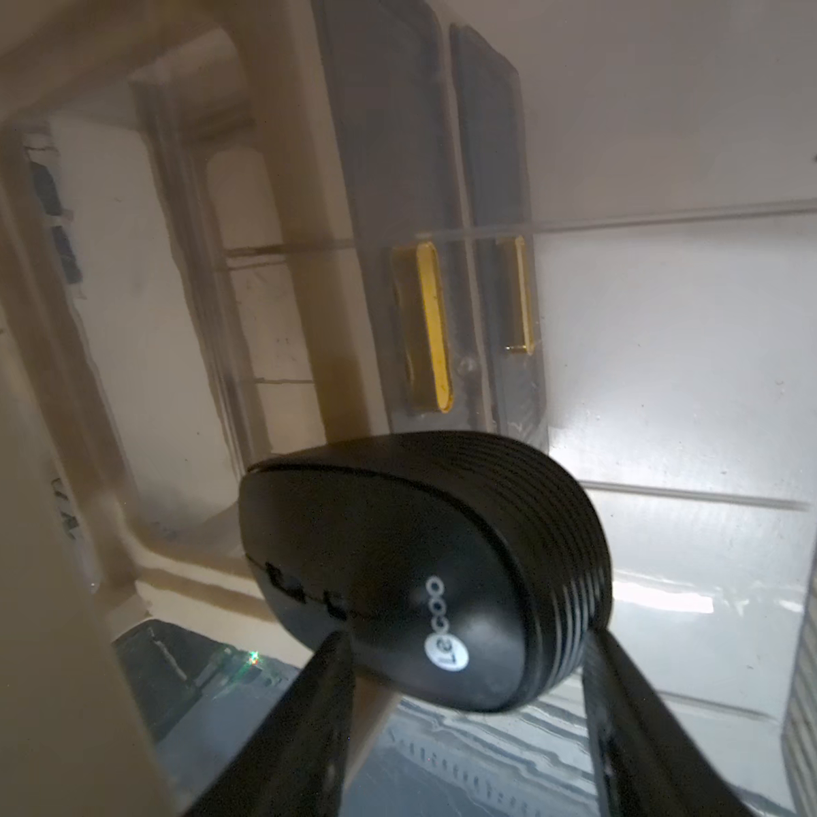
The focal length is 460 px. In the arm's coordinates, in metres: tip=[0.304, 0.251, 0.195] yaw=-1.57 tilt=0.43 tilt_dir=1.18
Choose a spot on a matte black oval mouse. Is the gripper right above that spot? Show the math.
Matte black oval mouse: pixel (421, 559)
Going straight down, the gripper lands at: (477, 634)
Offset right in the image ≈ -0.015 m
Offset up in the image ≈ 0.012 m
Image right, in the arm's axes = (cos(yaw), sin(yaw)) = (cos(-1.57), sin(-1.57)) = (0.001, -1.000)
Image up, in the arm's axes = (-sin(yaw), cos(yaw)) = (1.000, 0.001)
Move = offset right · image right + offset up · image up = -0.015 · (0.001, -1.000) + 0.012 · (1.000, 0.001) = (0.012, 0.015) m
Goal = tip + move = (0.304, 0.251) + (0.012, 0.015) = (0.316, 0.266) m
Length of the move = √(0.012² + 0.015²) = 0.019 m
Lined up (within 0.02 m)? 0.019 < 0.02, so yes
